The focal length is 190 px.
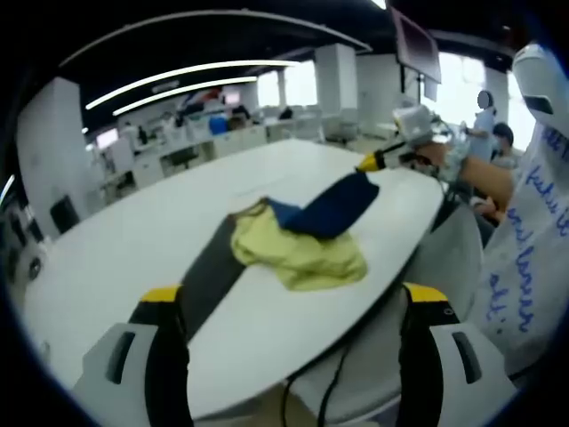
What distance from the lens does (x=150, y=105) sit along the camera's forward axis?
3792 mm

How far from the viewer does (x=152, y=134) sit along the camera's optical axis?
13.458ft

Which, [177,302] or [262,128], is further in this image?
[262,128]

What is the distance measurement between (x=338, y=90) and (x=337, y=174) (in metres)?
3.918

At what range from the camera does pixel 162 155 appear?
6.206 feet

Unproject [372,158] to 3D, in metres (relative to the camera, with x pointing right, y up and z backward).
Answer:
(0.172, 0.107, -0.372)

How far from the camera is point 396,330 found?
23.5 cm

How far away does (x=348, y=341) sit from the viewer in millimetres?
239

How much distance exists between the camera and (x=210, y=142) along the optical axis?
2.343 meters

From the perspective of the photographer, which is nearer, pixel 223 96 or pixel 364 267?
pixel 364 267

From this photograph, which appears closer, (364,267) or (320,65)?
(364,267)

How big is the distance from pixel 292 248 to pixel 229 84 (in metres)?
5.875

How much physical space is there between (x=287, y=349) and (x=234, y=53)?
18.359 ft

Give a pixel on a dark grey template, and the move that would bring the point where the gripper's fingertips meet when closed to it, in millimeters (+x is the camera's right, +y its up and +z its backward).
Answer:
(209, 271), offset (-183, -91, -256)

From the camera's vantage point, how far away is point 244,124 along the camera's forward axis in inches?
97.13

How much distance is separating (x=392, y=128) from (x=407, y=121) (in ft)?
7.774

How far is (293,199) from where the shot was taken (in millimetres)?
629

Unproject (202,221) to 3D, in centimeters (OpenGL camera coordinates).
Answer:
(-28.5, -4.2, -55.4)
